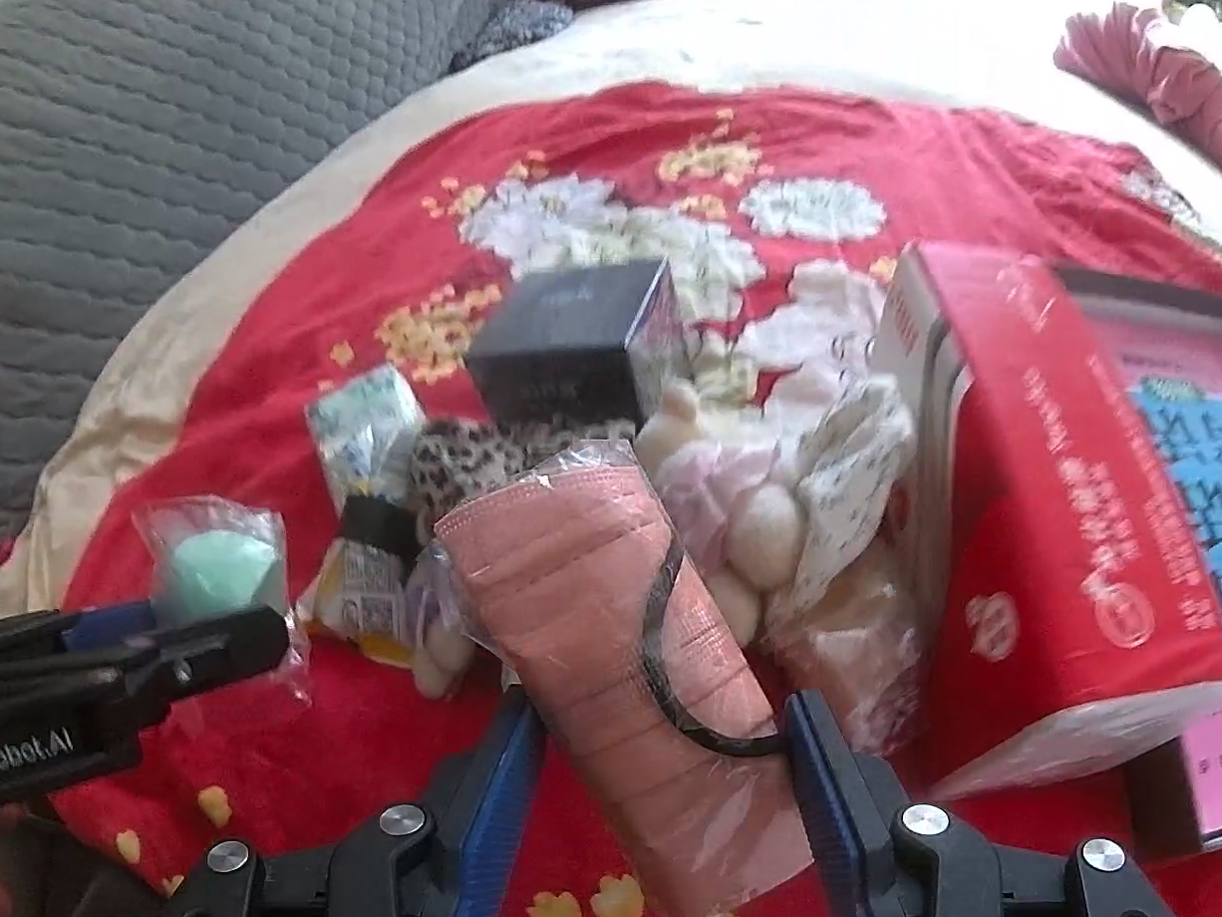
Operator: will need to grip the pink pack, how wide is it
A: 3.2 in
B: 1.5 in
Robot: B: 1.5 in
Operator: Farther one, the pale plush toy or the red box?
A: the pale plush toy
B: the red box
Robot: A: the pale plush toy
